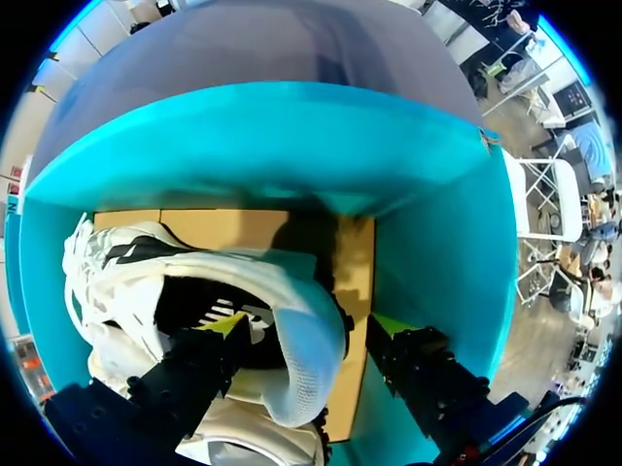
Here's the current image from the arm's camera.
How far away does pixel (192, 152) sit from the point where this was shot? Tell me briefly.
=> About 6.8 cm from the camera.
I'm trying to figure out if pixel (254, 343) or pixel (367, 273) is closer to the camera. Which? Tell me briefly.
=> Pixel (254, 343).
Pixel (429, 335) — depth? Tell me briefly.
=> About 7.0 cm.
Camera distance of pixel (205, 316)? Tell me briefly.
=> I'd estimate 12.8 cm.
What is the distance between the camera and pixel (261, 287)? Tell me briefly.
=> 8.7 cm, roughly.
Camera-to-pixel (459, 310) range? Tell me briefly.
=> Around 6.8 cm.
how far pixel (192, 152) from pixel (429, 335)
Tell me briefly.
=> approx 12.5 cm
